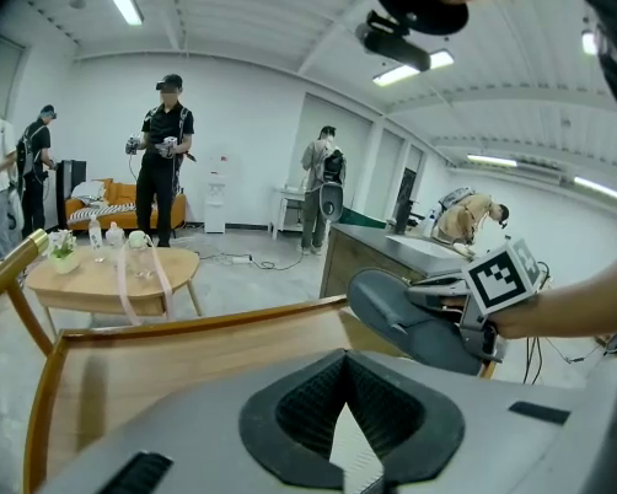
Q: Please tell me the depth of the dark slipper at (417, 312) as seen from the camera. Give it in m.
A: 0.26 m
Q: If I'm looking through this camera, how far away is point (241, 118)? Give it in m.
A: 2.56 m
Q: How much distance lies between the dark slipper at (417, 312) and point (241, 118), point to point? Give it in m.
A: 3.33 m
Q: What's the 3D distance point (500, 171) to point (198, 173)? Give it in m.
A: 6.07 m
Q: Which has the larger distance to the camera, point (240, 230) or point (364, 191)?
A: Point (364, 191)
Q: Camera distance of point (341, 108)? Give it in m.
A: 3.07 m
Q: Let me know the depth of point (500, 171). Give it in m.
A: 2.80 m
